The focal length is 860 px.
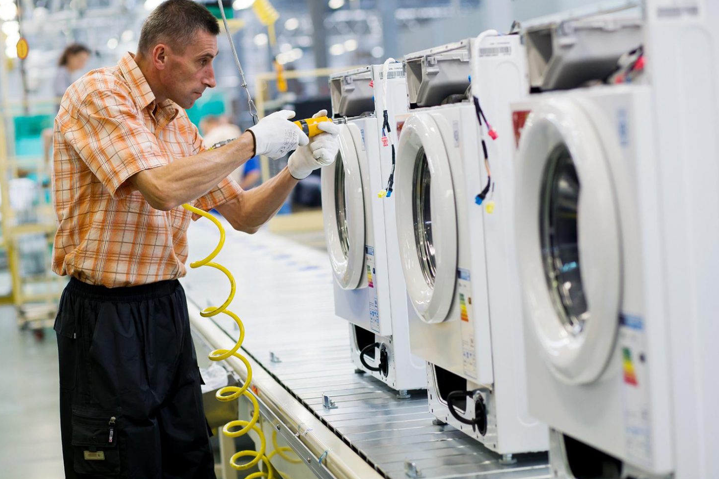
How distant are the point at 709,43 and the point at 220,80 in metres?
24.5

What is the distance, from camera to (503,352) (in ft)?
7.86

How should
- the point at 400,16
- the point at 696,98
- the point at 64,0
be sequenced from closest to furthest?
the point at 696,98, the point at 64,0, the point at 400,16

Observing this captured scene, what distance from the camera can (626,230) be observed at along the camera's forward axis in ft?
5.39

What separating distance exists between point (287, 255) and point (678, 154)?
6.03m

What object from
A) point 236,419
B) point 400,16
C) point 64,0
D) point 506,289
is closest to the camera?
point 506,289

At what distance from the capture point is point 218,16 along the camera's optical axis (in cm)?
889

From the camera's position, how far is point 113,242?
2691mm

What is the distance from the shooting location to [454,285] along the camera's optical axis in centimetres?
245

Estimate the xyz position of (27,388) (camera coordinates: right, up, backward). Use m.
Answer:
(-2.74, -1.24, -7.12)

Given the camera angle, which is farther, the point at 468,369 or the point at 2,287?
the point at 2,287

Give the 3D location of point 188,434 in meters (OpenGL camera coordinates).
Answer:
(-0.59, -0.67, -2.95)

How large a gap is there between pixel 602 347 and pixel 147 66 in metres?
1.76

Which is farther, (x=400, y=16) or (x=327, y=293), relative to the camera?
(x=400, y=16)

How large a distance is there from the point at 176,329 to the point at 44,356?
19.6 feet

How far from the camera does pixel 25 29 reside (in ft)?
43.6

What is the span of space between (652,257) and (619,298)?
112 mm

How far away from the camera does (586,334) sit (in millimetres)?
1742

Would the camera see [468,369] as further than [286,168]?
No

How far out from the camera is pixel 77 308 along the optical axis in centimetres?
278

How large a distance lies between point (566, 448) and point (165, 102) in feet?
5.60

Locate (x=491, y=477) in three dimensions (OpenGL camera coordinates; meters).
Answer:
(0.35, -0.64, -2.32)

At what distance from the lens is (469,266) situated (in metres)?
2.36
